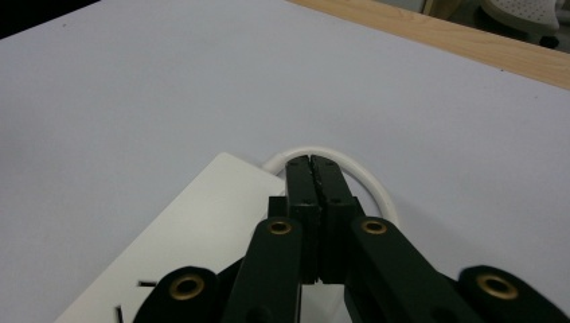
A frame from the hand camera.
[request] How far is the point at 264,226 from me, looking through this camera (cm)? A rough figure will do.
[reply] 7
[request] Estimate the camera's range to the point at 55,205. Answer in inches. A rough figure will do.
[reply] 7
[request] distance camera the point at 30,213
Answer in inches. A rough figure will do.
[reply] 7
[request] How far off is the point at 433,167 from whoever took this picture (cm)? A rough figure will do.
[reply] 17
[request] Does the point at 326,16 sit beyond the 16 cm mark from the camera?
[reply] yep
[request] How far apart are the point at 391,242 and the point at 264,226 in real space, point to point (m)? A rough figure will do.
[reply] 0.03
